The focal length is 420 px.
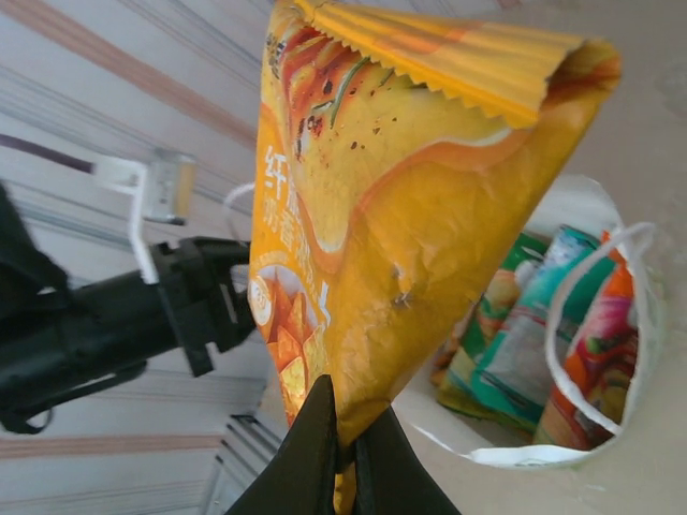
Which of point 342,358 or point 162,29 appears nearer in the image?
point 342,358

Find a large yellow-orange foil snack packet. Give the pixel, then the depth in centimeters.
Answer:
(397, 247), 7.4 centimeters

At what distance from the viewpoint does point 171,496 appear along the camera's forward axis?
72.2cm

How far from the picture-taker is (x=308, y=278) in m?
0.118

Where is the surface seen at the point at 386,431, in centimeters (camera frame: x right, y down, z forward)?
(0.8, 2.9, 7.0)

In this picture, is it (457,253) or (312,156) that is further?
(312,156)

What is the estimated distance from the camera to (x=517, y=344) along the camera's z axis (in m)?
0.330

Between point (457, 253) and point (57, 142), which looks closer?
point (457, 253)

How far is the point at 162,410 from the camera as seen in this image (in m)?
0.682

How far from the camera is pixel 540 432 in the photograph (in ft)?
0.873

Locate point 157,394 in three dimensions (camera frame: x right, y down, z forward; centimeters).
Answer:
(-29.4, 22.3, 67.1)

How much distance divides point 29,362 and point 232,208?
499 mm

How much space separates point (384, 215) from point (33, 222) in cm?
59.1

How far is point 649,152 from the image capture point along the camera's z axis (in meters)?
0.432

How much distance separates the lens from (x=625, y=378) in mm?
271

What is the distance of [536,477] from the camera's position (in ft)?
1.380

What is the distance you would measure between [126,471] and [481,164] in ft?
2.557

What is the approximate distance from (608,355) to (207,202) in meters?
0.577
